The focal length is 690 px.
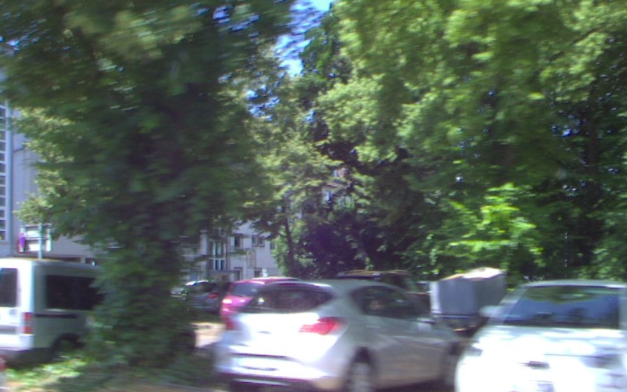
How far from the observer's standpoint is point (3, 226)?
124ft

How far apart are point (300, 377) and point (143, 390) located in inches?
90.1

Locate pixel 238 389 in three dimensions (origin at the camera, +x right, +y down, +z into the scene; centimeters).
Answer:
(-90, 224, 808)

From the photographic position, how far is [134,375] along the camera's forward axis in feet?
28.6

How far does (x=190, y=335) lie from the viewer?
11.1 m

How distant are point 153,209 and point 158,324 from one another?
5.20 feet

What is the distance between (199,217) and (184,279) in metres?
1.94

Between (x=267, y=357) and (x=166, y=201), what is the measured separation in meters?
2.95

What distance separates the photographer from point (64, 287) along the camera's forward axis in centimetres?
1182

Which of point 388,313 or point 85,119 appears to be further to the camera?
point 85,119

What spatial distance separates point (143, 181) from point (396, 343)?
12.2ft

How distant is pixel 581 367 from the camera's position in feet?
20.0

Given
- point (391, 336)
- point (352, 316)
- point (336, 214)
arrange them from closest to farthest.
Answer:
point (352, 316) → point (391, 336) → point (336, 214)

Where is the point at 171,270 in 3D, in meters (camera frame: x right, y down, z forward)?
(-2.04, 1.03, 9.79)

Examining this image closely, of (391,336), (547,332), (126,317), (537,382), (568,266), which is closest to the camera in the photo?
(537,382)

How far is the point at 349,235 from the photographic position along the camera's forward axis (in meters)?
39.5

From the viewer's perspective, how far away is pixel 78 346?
33.6 feet

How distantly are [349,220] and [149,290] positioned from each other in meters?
34.0

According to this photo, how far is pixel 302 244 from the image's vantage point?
41.4 metres

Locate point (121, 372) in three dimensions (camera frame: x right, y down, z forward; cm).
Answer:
(-256, 225, 895)

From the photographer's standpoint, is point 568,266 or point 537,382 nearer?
point 537,382

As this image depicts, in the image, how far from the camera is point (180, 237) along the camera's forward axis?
10103 millimetres
